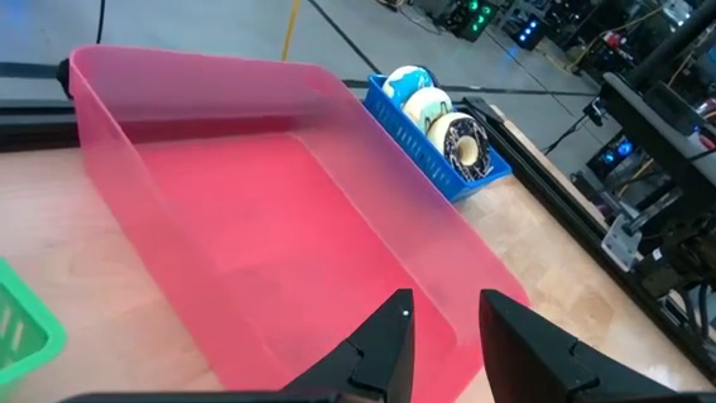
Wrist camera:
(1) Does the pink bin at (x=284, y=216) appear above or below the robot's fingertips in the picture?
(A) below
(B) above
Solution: B
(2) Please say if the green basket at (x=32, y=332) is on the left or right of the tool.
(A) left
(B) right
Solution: A
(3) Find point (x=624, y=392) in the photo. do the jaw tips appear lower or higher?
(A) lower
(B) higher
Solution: B
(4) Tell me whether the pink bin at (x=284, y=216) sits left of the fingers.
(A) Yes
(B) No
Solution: A
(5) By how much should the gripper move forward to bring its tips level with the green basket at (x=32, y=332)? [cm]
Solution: 2 centimetres
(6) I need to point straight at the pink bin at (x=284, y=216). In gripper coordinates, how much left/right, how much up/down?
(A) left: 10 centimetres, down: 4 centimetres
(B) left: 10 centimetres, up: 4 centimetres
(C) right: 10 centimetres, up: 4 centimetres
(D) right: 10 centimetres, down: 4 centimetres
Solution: A
